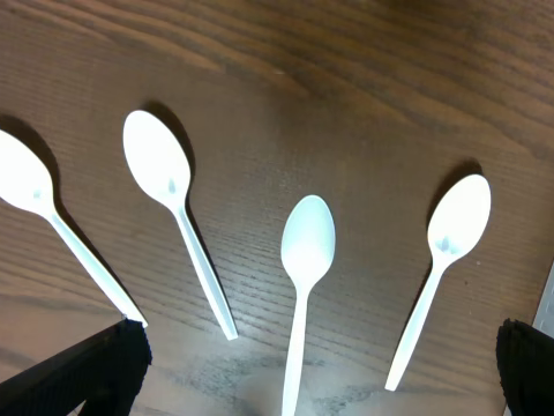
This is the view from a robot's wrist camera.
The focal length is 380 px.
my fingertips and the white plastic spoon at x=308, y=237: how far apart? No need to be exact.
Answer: approx 7 inches
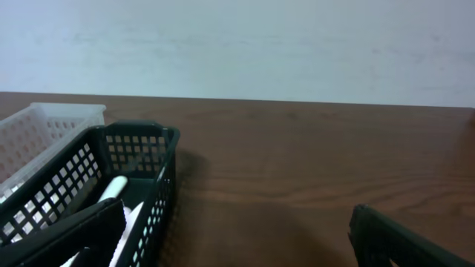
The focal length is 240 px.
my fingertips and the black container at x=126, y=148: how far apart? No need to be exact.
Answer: approx 11 inches
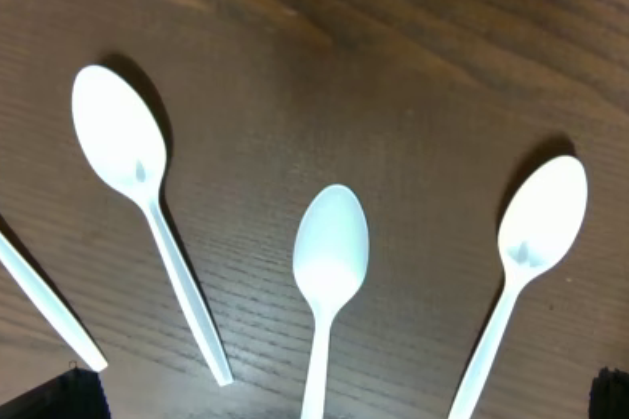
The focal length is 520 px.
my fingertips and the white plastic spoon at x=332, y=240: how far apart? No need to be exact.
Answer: approx 6 inches
